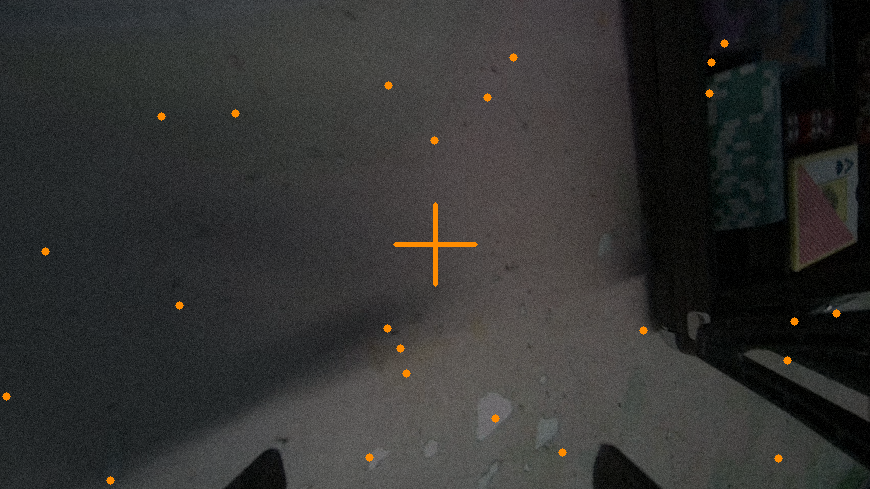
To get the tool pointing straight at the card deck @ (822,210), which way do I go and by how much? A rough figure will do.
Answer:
Right 0.23 m, up 0.01 m.
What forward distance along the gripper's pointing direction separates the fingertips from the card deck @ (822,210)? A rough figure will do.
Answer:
Around 0.13 m.
